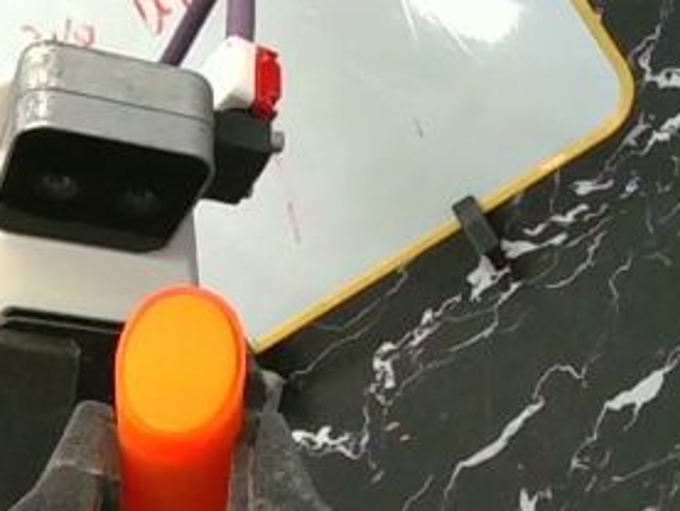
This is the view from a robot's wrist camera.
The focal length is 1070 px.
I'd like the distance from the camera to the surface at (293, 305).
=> 60.4 cm, roughly.
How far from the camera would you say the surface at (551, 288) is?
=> The surface at (551, 288) sits about 54.8 cm away.
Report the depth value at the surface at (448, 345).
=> Its depth is about 56.4 cm.
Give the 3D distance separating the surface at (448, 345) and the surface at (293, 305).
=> approx 9.4 cm
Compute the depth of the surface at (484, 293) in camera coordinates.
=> Looks like 57.2 cm.
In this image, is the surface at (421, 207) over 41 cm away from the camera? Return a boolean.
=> True
